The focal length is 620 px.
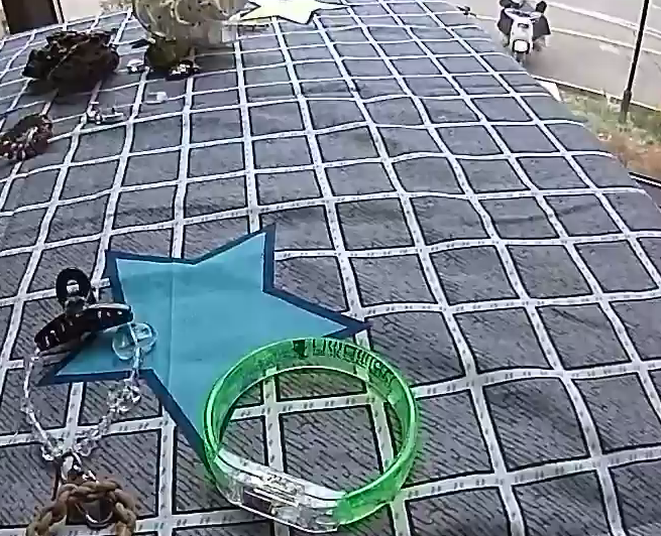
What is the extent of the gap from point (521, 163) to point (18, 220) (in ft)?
0.984

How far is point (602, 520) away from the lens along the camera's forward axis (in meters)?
0.191

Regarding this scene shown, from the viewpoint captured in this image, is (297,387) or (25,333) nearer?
(297,387)

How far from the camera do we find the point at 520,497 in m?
0.197

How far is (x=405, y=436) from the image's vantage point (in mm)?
212

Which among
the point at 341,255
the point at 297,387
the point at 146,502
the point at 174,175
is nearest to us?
the point at 146,502

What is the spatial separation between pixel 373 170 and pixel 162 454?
20.9 cm

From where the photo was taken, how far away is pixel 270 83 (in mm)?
458

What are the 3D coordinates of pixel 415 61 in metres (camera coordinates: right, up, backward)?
(0.071, 0.174, -0.495)

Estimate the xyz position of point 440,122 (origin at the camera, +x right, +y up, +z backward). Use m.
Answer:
(0.074, 0.100, -0.408)

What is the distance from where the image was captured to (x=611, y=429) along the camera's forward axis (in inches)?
8.45

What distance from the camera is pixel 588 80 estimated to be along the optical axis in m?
1.002

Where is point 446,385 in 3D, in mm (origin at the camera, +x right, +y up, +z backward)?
(45, -44, -234)

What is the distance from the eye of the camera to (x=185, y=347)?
0.827ft

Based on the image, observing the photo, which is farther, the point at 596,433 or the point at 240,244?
the point at 240,244

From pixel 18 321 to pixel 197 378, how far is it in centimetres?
10.2

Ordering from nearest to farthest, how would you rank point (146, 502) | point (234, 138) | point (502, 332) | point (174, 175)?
point (146, 502) → point (502, 332) → point (174, 175) → point (234, 138)

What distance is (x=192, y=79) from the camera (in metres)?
0.476

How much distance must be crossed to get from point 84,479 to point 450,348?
150 mm

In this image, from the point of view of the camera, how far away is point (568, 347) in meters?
0.250

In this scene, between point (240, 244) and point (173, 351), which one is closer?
point (173, 351)

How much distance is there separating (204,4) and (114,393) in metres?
0.358

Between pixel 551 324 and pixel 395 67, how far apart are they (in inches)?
11.59
